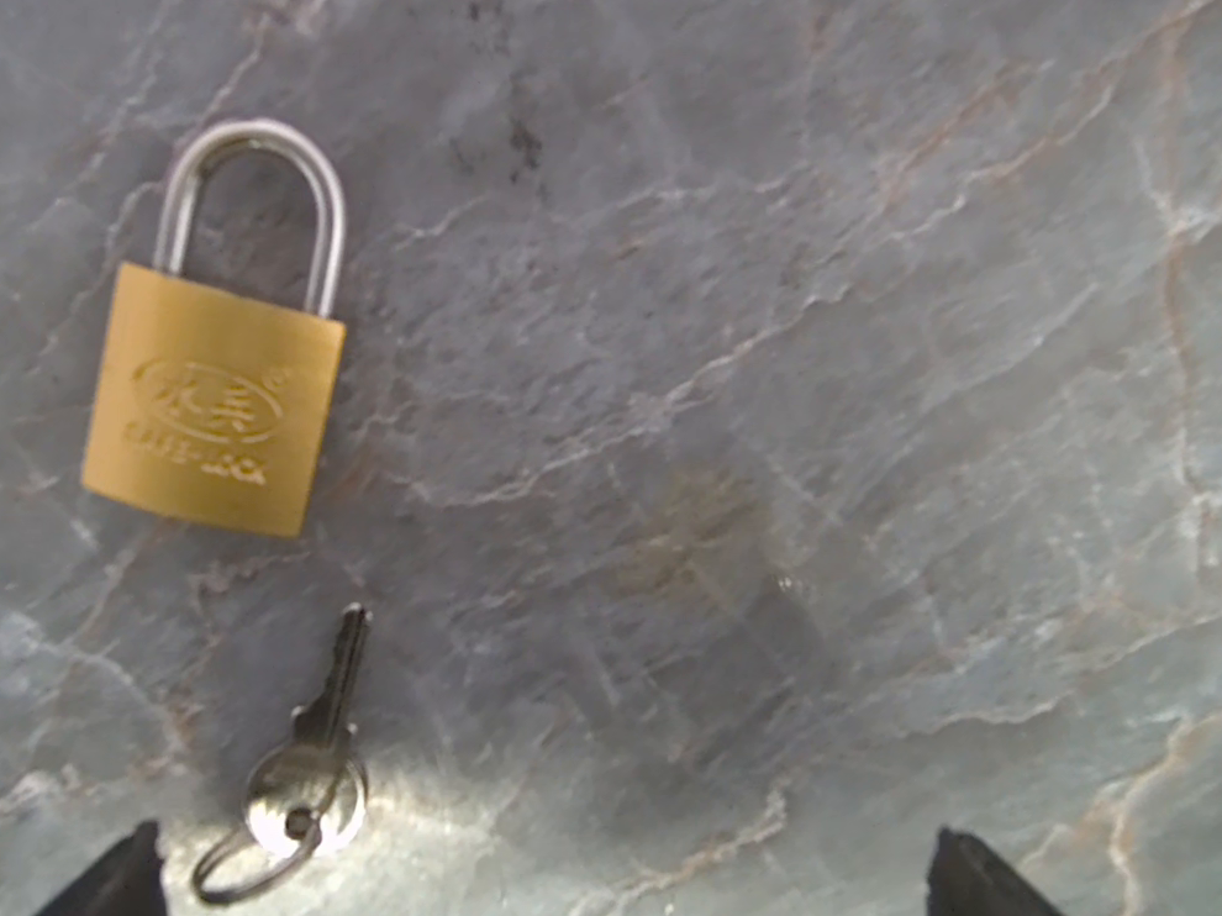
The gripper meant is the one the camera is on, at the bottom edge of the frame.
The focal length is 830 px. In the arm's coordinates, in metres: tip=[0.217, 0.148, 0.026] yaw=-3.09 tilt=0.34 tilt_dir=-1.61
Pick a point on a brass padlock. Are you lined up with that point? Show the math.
Brass padlock: at (215, 393)
Where the gripper would land: (534, 790)
Gap right in the picture ≈ -0.034 m
Gap up in the picture ≈ 0.052 m
Picture right, in the arm's axes = (cos(yaw), sin(yaw)) = (cos(-3.09), sin(-3.09)) = (-0.999, -0.052)
Picture up, in the arm's axes = (-sin(yaw), cos(yaw)) = (0.052, -0.999)
Move = gap right × picture right + gap up × picture up = -0.034 × (-0.999, -0.052) + 0.052 × (0.052, -0.999) = (0.037, -0.050) m
Target = tip + move = (0.217, 0.148) + (0.037, -0.050) = (0.254, 0.098) m
Length of the move = √(0.037² + (-0.050)²) = 0.062 m
Lined up (within 0.02 m)? 0.062 ≥ 0.02, so no
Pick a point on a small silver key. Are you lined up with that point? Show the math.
Small silver key: at (320, 759)
Where the gripper would land: (534, 790)
Gap right in the picture ≈ -0.028 m
Gap up in the picture ≈ 0.005 m
Picture right, in the arm's axes = (cos(yaw), sin(yaw)) = (cos(-3.09), sin(-3.09)) = (-0.999, -0.052)
Picture up, in the arm's axes = (-sin(yaw), cos(yaw)) = (0.052, -0.999)
Move = gap right × picture right + gap up × picture up = -0.028 × (-0.999, -0.052) + 0.005 × (0.052, -0.999) = (0.028, -0.004) m
Target = tip + move = (0.217, 0.148) + (0.028, -0.004) = (0.245, 0.144) m
Length of the move = √(0.028² + (-0.004)²) = 0.028 m
Lined up (within 0.02 m)? 0.028 ≥ 0.02, so no
